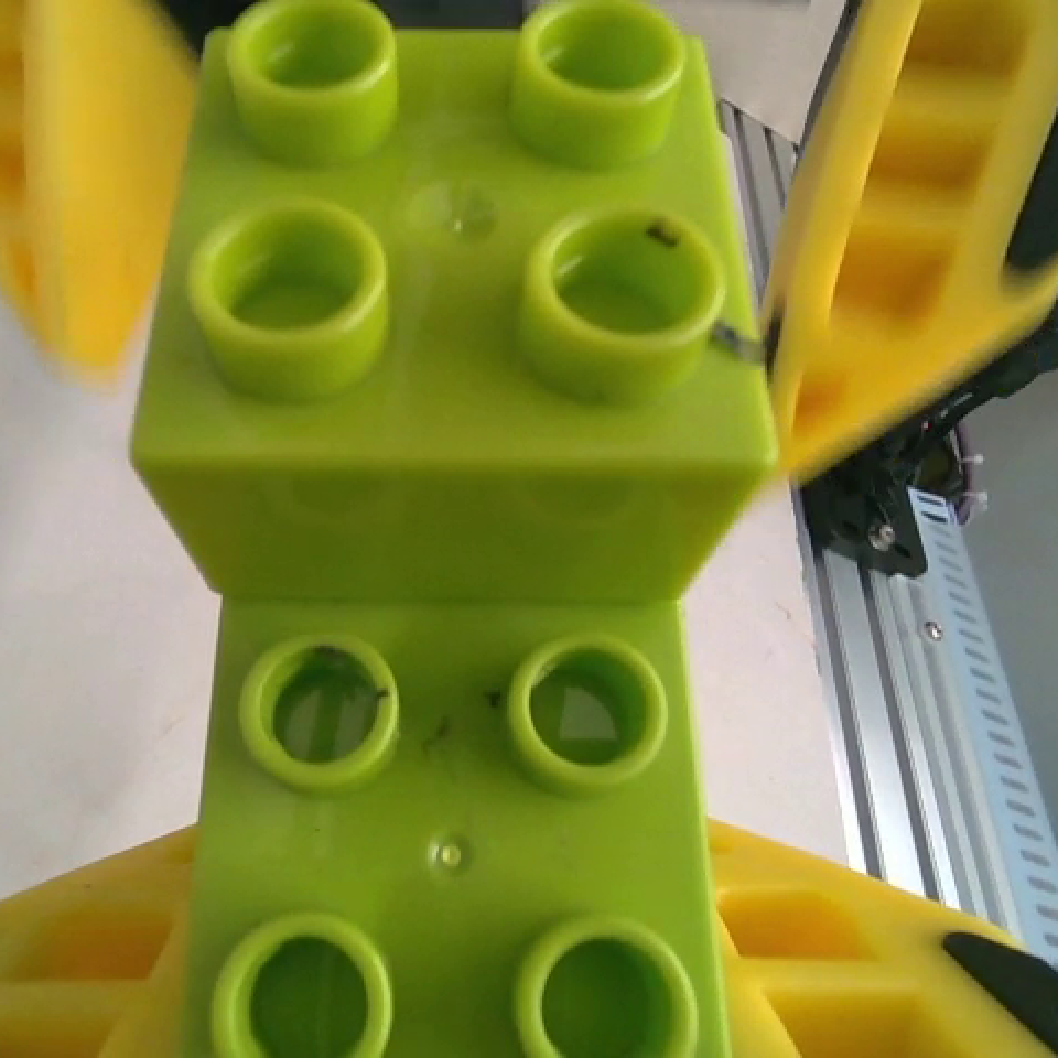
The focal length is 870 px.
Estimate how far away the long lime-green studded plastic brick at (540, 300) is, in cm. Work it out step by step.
True size ≈ 3.3 cm
Endpoints: (159, 300), (748, 300)
Size in pixels = 748 − 159 = 589 px
Distance from the camera = focal length × true size ÷ size in pixels = 870 × 3.3 ÷ 589 = 4.9 cm
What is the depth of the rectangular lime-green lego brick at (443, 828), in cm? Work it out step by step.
True size ≈ 3.1 cm
Endpoints: (201, 828), (704, 828)
Size in pixels = 704 − 201 = 503 px
Distance from the camera = focal length × true size ÷ size in pixels = 870 × 3.1 ÷ 503 = 5.4 cm
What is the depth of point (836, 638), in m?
0.387
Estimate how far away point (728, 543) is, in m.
0.385
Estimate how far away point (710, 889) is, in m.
0.052
